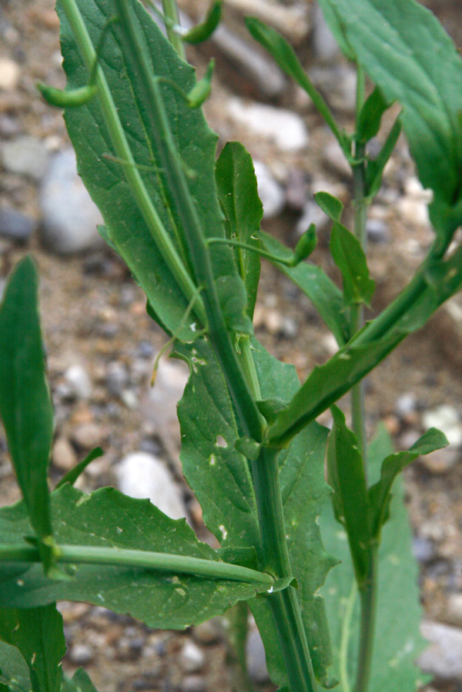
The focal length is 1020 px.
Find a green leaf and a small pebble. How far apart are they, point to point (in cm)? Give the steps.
Green leaf: at (238, 494), depth ≈ 24.0 cm
Small pebble: at (68, 208), depth ≈ 46.8 cm
Difference in the image plane ≈ 12.4 cm
Depth difference = 46.8 - 24.0 = 22.8 cm
Distance = √(difference in the image plane² + depth difference²) = √(12.4² + 22.8²) = 26.0 cm
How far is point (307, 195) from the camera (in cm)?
51.5
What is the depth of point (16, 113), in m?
0.495
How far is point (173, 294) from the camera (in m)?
0.204
